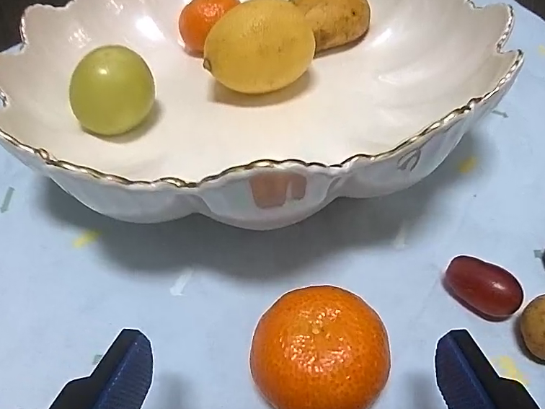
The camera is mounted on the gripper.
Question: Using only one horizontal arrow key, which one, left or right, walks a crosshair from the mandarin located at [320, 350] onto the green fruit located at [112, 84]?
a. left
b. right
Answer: a.

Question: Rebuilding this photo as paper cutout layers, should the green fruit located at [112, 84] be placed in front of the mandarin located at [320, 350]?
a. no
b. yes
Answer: a.

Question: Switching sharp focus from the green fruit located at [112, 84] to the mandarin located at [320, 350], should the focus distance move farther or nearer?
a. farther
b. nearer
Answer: b.

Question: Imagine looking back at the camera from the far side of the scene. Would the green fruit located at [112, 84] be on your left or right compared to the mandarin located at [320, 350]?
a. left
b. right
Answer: b.

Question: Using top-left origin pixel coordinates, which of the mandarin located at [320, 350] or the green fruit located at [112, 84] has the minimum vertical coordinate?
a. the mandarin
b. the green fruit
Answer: b.

